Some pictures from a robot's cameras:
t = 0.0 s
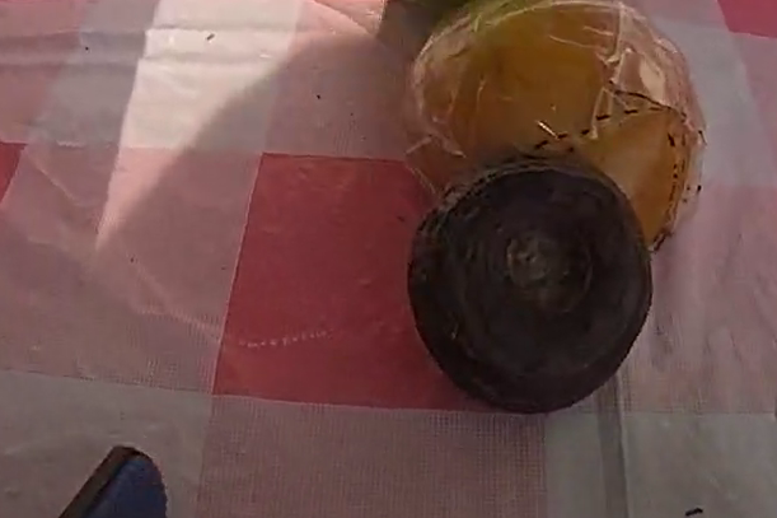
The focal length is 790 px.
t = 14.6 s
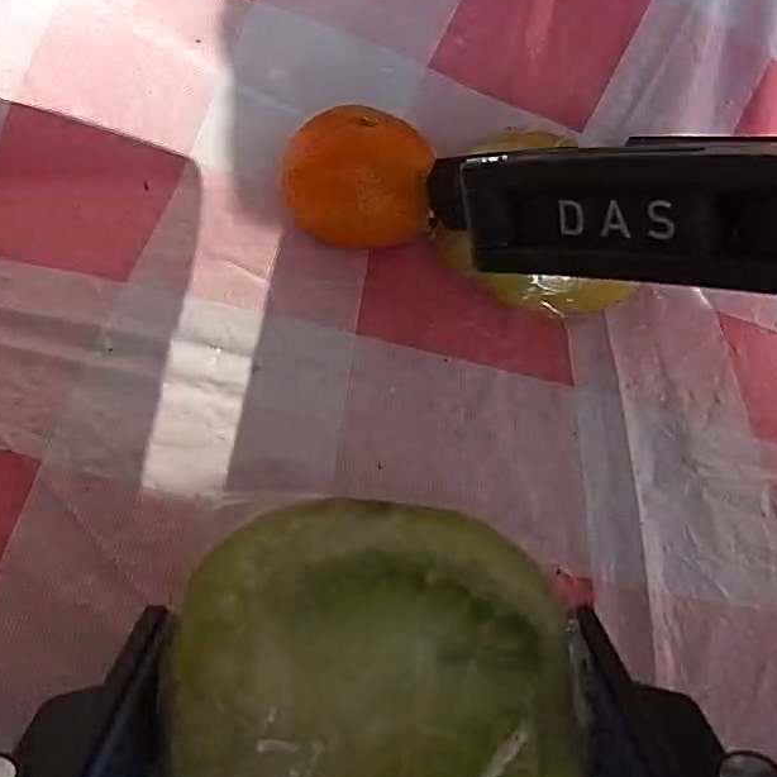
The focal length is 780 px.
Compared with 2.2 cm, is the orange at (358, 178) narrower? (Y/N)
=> N
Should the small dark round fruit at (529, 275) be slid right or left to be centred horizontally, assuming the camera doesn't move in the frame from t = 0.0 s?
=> left
